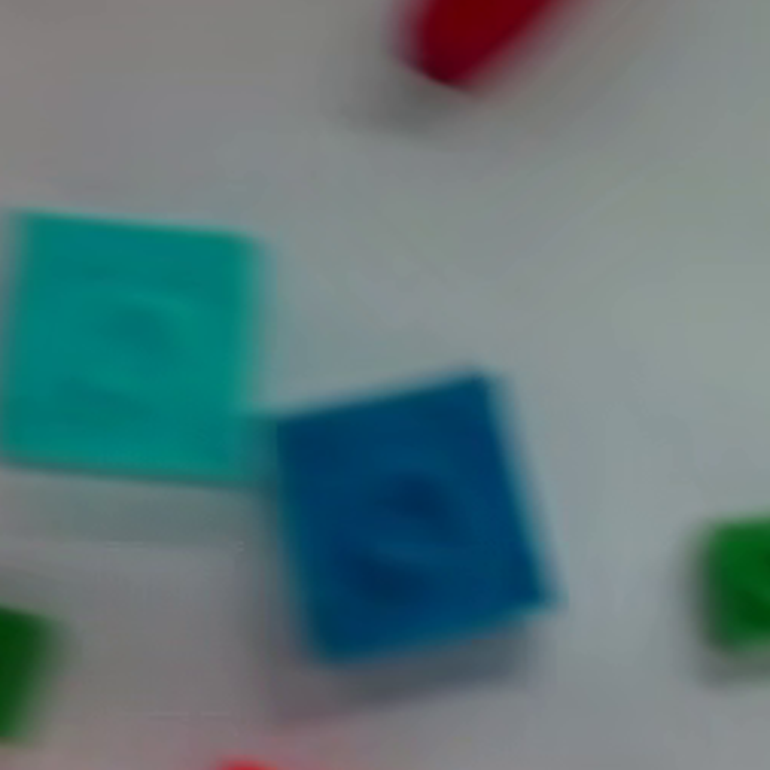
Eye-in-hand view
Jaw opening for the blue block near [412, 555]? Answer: 1.2 in, roughly.
